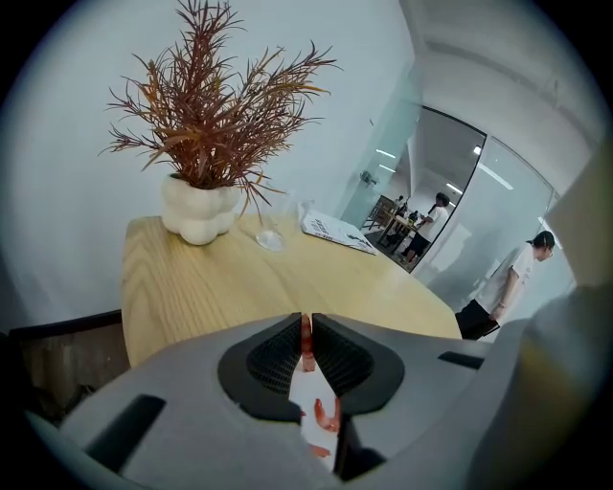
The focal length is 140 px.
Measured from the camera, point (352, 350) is 6.0 centimetres away.
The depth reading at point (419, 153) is 219.5 centimetres.
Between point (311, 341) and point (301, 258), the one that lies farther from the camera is point (301, 258).
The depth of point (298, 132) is 55.8 centimetres.
